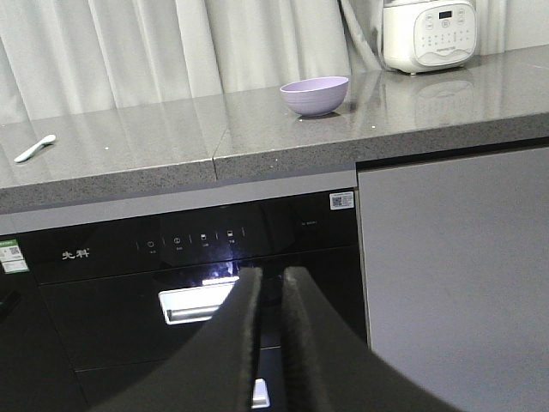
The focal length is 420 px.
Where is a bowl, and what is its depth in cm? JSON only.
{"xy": [315, 96], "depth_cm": 77.3}
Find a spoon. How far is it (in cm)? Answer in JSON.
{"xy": [48, 139], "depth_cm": 94.5}
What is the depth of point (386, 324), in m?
0.816
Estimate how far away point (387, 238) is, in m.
0.741
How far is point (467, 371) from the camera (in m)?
0.859
